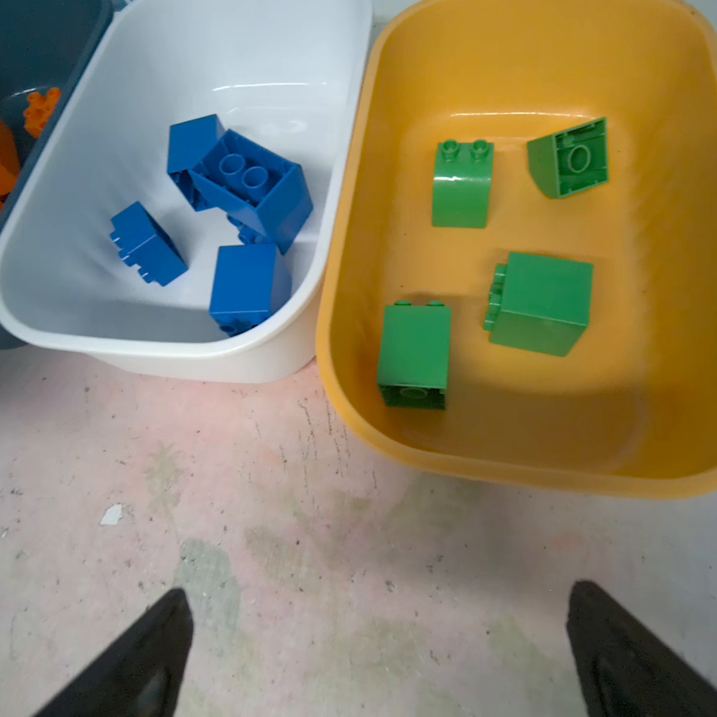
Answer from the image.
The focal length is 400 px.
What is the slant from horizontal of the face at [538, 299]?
1 deg.
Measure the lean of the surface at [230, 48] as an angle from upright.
9 deg.
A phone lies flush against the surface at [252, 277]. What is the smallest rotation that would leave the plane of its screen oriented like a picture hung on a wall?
86 deg.
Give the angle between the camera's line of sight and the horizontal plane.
65 deg.
